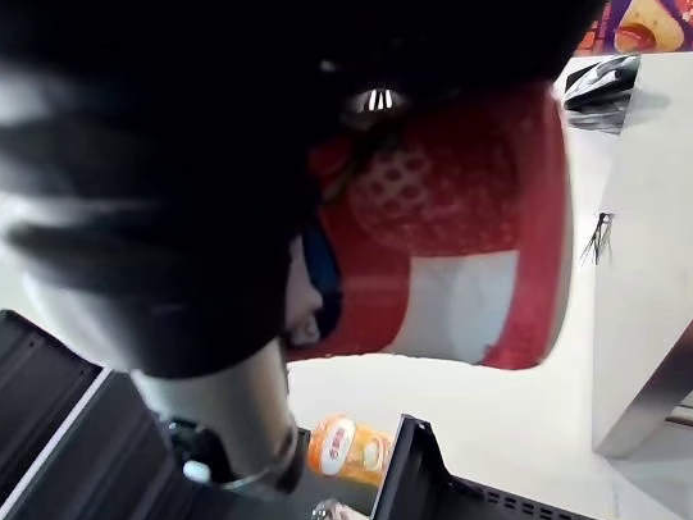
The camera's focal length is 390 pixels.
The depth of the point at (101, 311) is 62mm.
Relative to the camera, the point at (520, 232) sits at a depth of 80mm.
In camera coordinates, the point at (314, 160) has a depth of 82mm.
